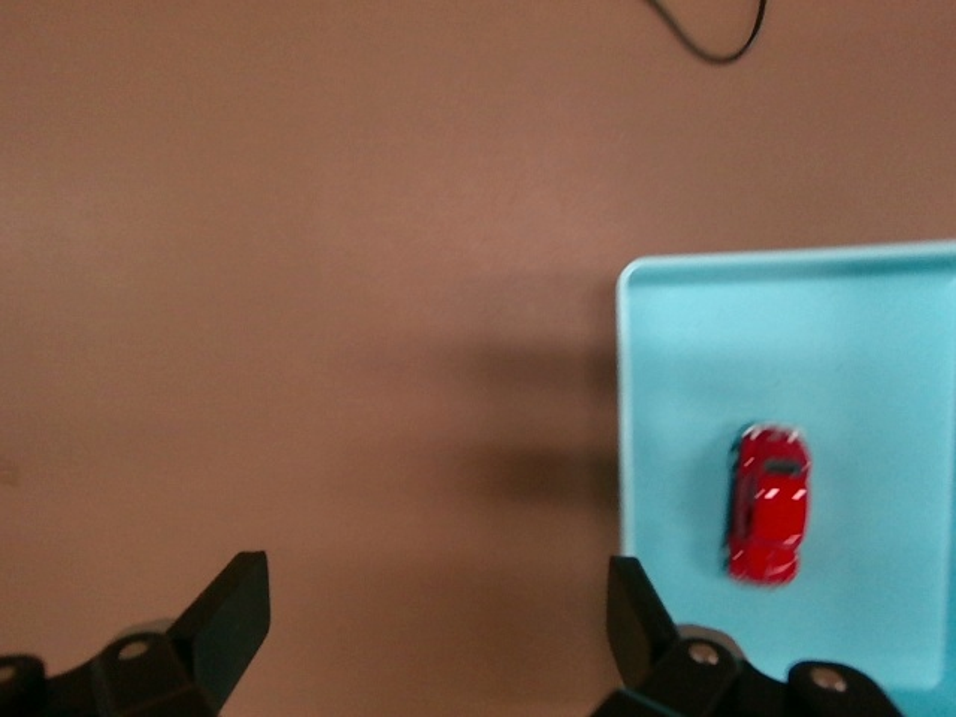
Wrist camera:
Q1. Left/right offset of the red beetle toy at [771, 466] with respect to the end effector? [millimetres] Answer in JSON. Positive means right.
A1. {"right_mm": 200}

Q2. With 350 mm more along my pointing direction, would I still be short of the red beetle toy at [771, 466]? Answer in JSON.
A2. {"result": false}

